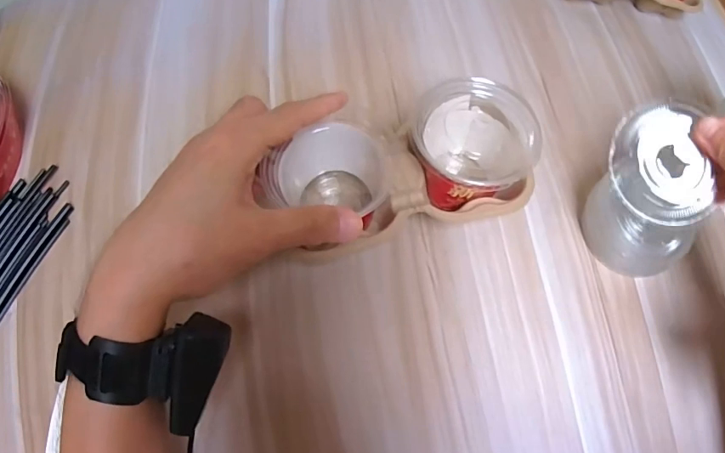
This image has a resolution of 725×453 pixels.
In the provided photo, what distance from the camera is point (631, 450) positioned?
1.187 ft

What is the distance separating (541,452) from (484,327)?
0.113m

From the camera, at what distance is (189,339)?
0.276m

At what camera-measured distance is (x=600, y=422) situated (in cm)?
37.6

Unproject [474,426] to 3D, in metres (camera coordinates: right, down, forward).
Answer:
(0.085, 0.155, 0.379)

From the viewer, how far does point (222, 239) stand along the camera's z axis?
0.288m

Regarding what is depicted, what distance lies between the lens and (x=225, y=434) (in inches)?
14.72

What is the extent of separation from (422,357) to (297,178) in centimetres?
17.0

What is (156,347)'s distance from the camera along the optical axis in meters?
0.279

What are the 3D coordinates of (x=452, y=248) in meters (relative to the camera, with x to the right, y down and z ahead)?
(0.076, 0.018, 0.440)

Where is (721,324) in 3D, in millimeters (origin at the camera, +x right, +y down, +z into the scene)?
(337, 82, 405)

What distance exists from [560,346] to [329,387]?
19.3 centimetres

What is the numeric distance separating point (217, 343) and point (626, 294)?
34.5 centimetres

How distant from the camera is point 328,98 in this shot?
35.9 centimetres

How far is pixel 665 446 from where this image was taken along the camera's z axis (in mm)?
362

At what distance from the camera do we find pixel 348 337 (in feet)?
1.339
